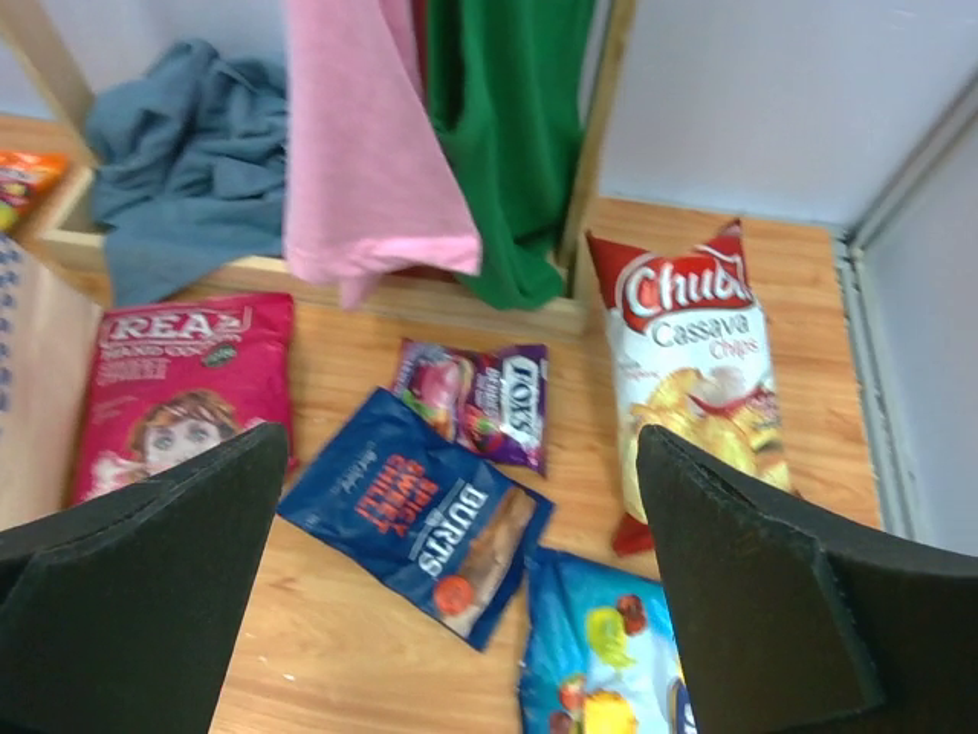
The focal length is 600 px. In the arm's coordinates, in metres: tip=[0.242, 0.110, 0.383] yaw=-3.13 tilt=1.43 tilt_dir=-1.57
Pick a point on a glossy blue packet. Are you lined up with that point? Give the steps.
Glossy blue packet: at (446, 531)
Where the gripper would land if it went straight down: (459, 640)
Gap right in the picture ~ -0.011 m
Gap up in the picture ~ 0.078 m
Picture right, in the arm's axes = (cos(yaw), sin(yaw)) = (cos(-3.13), sin(-3.13)) = (-1.000, -0.012)
Picture up, in the arm's axes = (-sin(yaw), cos(yaw)) = (0.012, -1.000)
Move = gap right * picture right + gap up * picture up = -0.011 * (-1.000, -0.012) + 0.078 * (0.012, -1.000) = (0.012, -0.078) m
Goal = tip + move = (0.242, 0.110) + (0.012, -0.078) = (0.254, 0.032) m
Distance to move = sqrt(0.012**2 + (-0.078)**2) = 0.079 m
Lined up (within 0.02 m)? 0.079 >= 0.02, so no
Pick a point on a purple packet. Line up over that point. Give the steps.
Purple packet: at (483, 398)
Where the gripper would land if it went straight down: (459, 640)
Gap right in the picture ~ 0.018 m
Gap up in the picture ~ 0.196 m
Picture right, in the arm's axes = (cos(yaw), sin(yaw)) = (cos(-3.13), sin(-3.13)) = (-1.000, -0.012)
Picture up, in the arm's axes = (-sin(yaw), cos(yaw)) = (0.012, -1.000)
Move = gap right * picture right + gap up * picture up = 0.018 * (-1.000, -0.012) + 0.196 * (0.012, -1.000) = (-0.016, -0.196) m
Goal = tip + move = (0.242, 0.110) + (-0.016, -0.196) = (0.226, -0.086) m
Distance to move = sqrt((-0.016)**2 + (-0.196)**2) = 0.197 m
Lined up before moving (within 0.02 m)? 0.197 >= 0.02, so no
